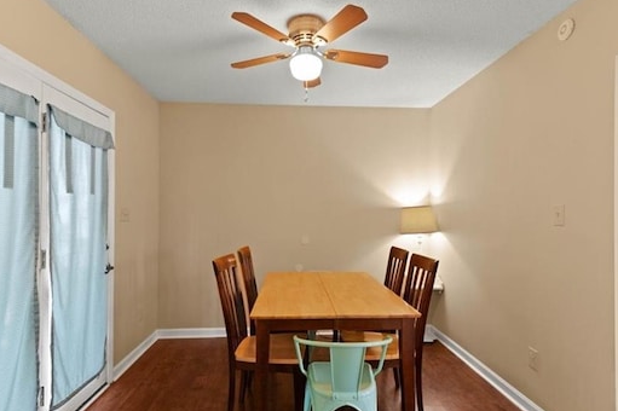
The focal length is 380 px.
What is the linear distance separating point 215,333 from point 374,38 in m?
3.20

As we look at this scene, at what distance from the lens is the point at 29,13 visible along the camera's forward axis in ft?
6.66

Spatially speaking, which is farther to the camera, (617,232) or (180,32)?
(180,32)

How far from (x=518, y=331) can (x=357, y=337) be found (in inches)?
45.0

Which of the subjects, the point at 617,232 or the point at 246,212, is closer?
the point at 617,232

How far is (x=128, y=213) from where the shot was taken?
329cm

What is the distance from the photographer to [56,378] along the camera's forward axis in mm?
2182

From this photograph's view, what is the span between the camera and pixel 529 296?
99.0 inches

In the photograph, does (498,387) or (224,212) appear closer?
(498,387)

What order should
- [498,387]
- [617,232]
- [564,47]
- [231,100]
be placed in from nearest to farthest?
[617,232], [564,47], [498,387], [231,100]

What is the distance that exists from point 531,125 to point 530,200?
0.49 metres

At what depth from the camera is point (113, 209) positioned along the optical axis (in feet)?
9.75

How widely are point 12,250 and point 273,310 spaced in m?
1.33

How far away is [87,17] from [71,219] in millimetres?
1254

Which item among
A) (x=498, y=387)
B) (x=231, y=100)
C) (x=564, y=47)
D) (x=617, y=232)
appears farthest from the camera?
(x=231, y=100)

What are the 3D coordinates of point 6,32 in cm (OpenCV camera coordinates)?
(-149, -86, 186)

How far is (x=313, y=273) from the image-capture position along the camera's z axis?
3.12m

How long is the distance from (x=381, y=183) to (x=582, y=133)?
2.27m

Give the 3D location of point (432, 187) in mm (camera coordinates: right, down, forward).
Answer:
(1376, -194, 4233)

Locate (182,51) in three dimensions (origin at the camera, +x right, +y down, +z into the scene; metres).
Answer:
(-0.94, -1.14, 2.80)

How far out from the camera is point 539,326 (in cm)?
241

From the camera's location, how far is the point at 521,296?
8.50 feet

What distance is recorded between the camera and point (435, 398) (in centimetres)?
266
